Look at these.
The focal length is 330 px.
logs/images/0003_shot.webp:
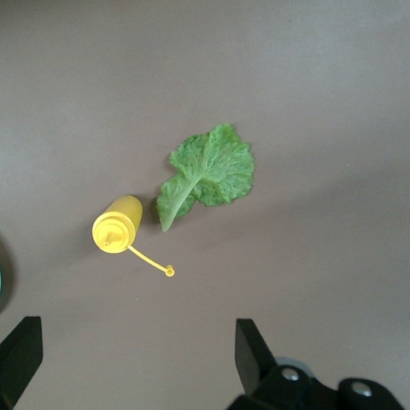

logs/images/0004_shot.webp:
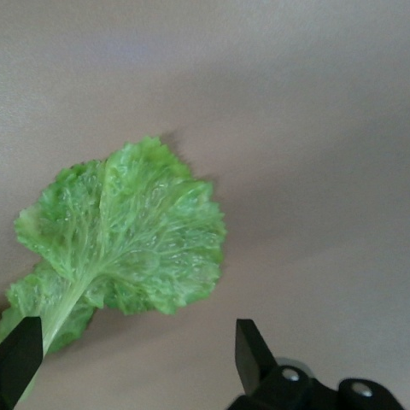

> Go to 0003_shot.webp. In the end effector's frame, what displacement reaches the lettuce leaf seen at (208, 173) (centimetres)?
Right: 7.8 centimetres, then up: 7.1 centimetres, then forward: 31.5 centimetres
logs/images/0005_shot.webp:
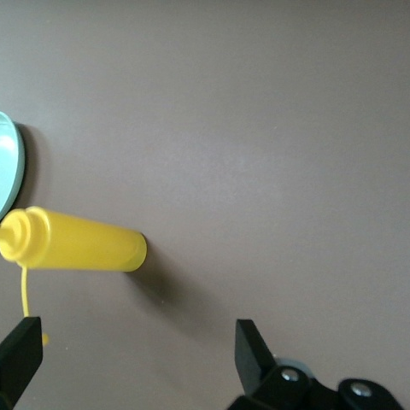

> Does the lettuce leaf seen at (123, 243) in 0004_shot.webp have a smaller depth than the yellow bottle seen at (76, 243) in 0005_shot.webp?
Yes
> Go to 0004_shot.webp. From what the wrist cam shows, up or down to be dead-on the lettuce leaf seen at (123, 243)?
Up
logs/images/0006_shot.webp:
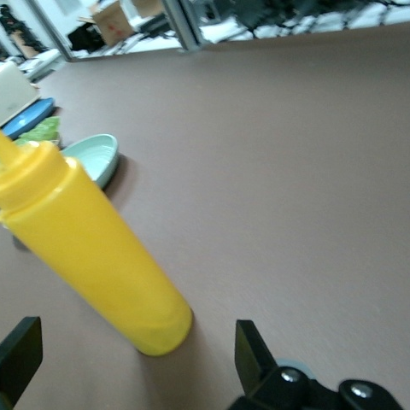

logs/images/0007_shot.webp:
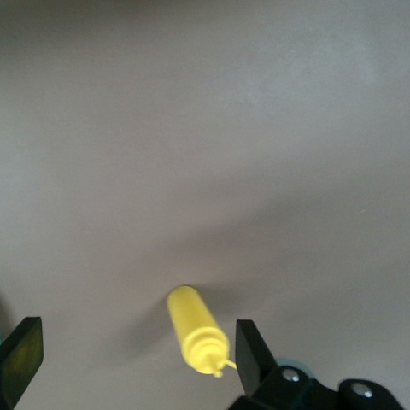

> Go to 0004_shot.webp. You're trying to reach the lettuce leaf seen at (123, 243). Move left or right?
Left
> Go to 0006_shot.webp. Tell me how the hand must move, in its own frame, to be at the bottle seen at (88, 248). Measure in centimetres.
Left: 2.5 centimetres, then up: 4.0 centimetres, then back: 0.1 centimetres
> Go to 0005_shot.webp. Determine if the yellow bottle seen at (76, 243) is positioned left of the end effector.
Yes
